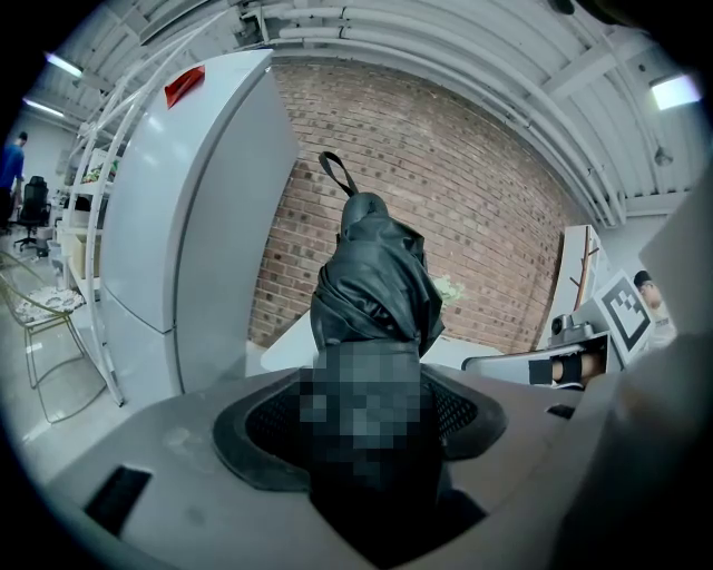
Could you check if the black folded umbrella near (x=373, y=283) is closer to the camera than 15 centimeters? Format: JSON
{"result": true}
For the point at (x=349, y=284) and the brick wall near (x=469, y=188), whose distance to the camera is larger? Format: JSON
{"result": "brick wall near (x=469, y=188)"}
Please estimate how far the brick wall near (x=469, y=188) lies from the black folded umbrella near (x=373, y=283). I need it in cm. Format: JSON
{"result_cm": 117.3}
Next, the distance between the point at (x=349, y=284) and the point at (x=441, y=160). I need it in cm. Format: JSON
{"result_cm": 115.5}
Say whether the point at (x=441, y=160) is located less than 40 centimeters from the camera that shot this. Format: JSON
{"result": false}
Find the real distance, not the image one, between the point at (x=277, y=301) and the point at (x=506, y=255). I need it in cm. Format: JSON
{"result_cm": 146.0}
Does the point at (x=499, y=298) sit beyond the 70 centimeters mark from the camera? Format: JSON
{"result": true}
